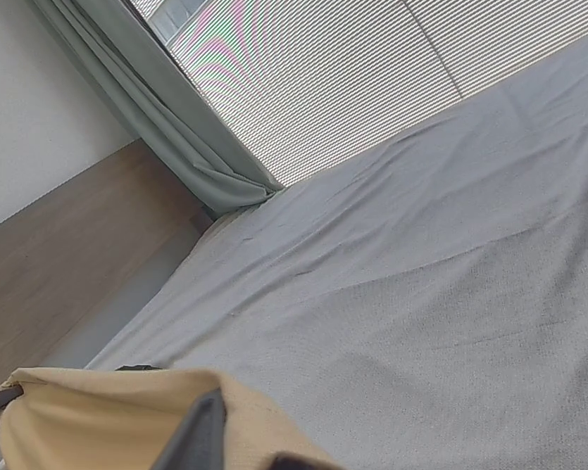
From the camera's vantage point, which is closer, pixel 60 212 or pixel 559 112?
pixel 559 112

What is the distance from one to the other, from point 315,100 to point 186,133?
19.41 inches

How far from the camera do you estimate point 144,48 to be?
1147mm

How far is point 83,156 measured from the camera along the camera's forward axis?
1.212 meters

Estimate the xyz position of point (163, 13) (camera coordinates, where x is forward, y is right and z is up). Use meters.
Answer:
(1.193, -0.485, 0.856)

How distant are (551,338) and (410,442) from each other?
15.1cm

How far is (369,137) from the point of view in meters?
1.238

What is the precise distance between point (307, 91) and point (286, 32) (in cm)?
21.5

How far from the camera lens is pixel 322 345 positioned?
1.584ft

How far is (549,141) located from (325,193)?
0.584m

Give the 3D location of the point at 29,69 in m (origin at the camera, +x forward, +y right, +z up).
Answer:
(1.108, -1.026, 0.648)

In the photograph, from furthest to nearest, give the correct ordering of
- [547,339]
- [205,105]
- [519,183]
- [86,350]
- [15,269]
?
[205,105] > [86,350] > [15,269] > [519,183] > [547,339]

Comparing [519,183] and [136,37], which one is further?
[136,37]

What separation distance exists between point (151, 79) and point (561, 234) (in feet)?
4.260

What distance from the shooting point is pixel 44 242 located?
37.91 inches

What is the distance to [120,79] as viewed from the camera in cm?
120.2

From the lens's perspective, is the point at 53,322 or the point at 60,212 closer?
the point at 53,322

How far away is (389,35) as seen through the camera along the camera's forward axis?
104.3 centimetres

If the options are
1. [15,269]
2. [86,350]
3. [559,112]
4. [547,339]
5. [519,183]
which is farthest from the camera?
[86,350]

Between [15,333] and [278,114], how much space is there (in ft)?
3.664

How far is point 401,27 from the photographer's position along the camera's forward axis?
101.8 centimetres

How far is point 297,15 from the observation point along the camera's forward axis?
1.079 meters

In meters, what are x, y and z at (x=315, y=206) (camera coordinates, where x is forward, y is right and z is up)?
(0.978, 0.057, 0.076)
